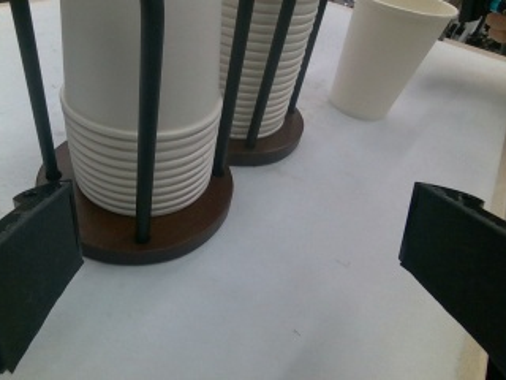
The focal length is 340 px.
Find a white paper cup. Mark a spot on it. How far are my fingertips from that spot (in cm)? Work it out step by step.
Where the fingertips would meet: pixel (238, 212), depth ≈ 11.4 cm
White paper cup: pixel (396, 27), depth ≈ 24.4 cm
Forward = object depth − fingertip depth = 24.4 − 11.4 = 13.0 cm
Right of the fingertips ≈ 12.5 cm
Down from the fingertips ≈ -12.4 cm
Total distance = √(forward² + right² + down²) = √(13.0² + 12.5² + (-12.4)²) = 21.9 cm
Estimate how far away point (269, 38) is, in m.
0.188
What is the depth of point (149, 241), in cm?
16.1
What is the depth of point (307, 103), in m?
0.308
